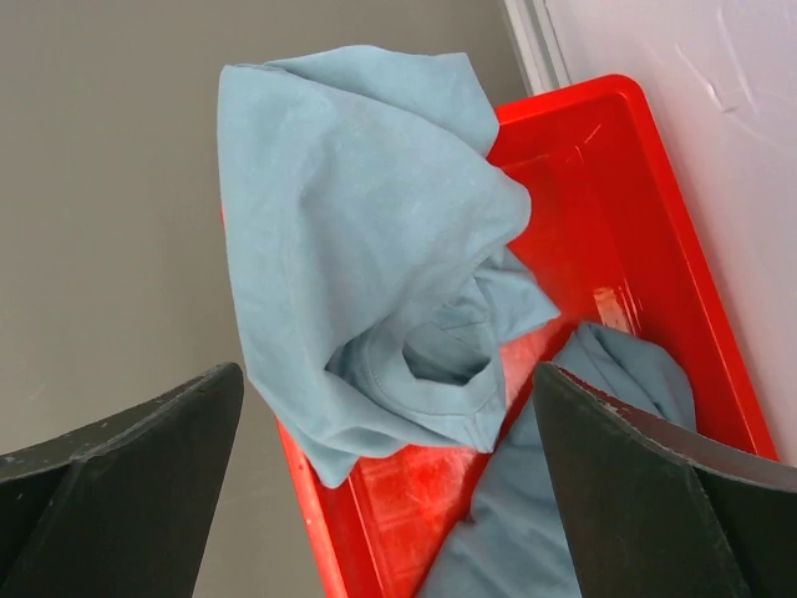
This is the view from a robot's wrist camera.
Measured from the fingertips, the crumpled blue-grey shirt @ (361,224) is fifteen centimetres away.
The approach depth from the fingertips to the red tray @ (623,212) is about twenty centimetres.
The off-center distance of the red tray @ (623,212) from the gripper centerline is seventeen centimetres to the right.
